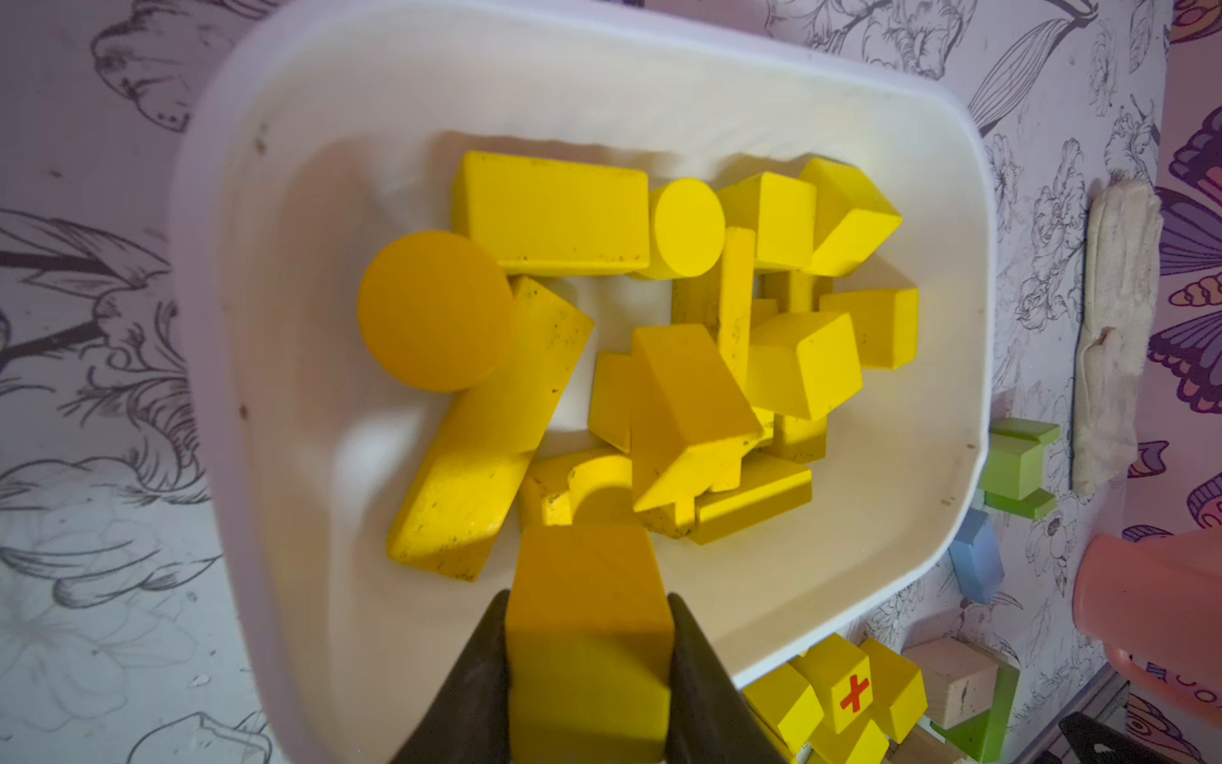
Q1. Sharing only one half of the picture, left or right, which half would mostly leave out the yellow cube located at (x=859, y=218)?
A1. Left

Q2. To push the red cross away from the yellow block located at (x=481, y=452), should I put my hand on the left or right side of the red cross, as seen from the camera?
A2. Left

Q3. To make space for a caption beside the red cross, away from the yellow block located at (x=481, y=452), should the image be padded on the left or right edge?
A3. Right

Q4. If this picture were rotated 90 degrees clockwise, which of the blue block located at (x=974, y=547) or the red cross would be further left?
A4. The red cross

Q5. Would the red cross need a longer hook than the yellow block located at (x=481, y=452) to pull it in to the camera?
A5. Yes

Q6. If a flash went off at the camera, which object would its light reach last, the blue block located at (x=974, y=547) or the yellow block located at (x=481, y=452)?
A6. The blue block

